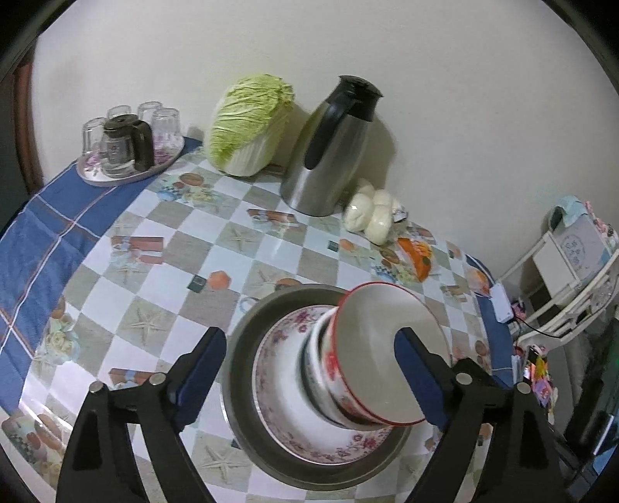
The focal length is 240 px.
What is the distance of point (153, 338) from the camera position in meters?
0.23

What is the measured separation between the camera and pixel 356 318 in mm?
161

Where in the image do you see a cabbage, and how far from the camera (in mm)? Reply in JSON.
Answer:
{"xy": [247, 127], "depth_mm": 344}

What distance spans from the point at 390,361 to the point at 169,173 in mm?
482

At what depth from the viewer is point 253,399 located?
0.591 feet

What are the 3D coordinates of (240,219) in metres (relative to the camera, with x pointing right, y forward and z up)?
(-0.115, 0.387, 0.079)

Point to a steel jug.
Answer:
(328,154)

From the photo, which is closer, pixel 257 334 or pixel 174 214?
pixel 257 334

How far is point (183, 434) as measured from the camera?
177 mm

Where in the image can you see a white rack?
[568,270]

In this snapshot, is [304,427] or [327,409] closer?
[327,409]

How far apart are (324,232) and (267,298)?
23.1 cm

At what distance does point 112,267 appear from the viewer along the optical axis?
0.808 feet

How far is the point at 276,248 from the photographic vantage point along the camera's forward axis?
0.38 metres

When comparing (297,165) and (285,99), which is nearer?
(285,99)

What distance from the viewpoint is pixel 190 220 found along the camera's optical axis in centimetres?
34.6

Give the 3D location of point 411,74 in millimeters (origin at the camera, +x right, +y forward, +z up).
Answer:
(211, 333, 392)

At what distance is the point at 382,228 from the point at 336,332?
0.34 m

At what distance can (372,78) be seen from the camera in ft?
1.18

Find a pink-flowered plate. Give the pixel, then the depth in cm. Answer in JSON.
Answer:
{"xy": [282, 409], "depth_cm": 20.3}

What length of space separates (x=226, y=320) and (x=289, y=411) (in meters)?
0.13

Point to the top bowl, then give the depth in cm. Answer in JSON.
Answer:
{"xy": [382, 341], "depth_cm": 15.9}

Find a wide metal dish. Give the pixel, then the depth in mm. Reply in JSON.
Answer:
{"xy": [247, 329], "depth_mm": 217}
